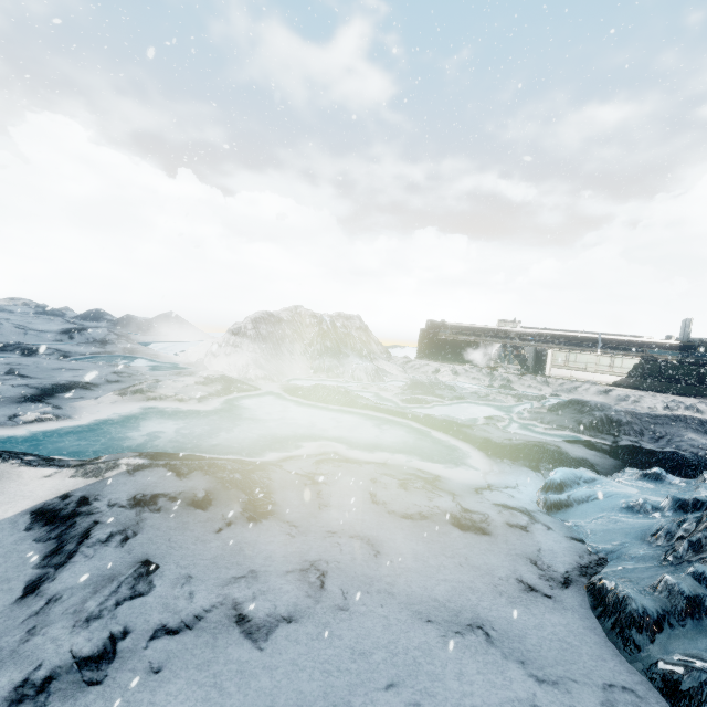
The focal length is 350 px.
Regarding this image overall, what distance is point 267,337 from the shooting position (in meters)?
30.2

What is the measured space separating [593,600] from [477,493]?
4.23 m

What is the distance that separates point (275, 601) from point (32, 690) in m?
3.09

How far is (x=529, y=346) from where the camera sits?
36688 mm

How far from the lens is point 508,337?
4384 cm

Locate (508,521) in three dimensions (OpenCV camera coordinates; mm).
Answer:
(3948, 4285, 8992)

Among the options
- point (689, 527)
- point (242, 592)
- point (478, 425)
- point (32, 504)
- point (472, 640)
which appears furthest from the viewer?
point (478, 425)

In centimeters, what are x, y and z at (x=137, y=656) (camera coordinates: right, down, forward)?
(-298, 419, 488)

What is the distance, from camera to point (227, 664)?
16.3 ft

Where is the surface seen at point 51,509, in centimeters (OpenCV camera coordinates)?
(-653, 338, 764)

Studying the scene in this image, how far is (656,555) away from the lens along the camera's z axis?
733 centimetres

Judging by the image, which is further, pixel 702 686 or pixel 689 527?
pixel 689 527

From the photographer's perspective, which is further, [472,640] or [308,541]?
[308,541]

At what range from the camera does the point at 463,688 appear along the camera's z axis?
4.87 m

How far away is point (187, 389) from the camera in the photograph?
20.4 m

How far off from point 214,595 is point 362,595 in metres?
2.55

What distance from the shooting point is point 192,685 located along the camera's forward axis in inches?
183

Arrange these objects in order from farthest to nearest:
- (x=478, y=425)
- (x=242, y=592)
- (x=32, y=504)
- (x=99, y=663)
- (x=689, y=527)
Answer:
(x=478, y=425), (x=32, y=504), (x=689, y=527), (x=242, y=592), (x=99, y=663)

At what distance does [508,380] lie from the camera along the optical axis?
33.2m

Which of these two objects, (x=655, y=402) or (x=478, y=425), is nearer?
(x=478, y=425)

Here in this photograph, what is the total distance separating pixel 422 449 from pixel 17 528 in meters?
12.9

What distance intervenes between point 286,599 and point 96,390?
18036mm

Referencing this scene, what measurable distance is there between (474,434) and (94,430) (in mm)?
16401
